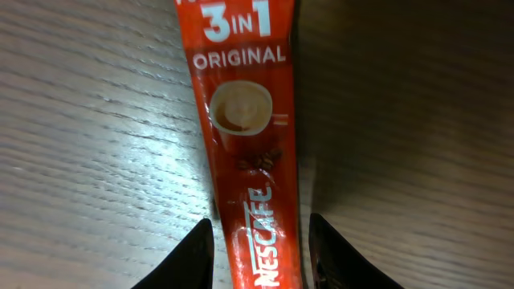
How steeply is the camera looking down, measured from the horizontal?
about 68 deg

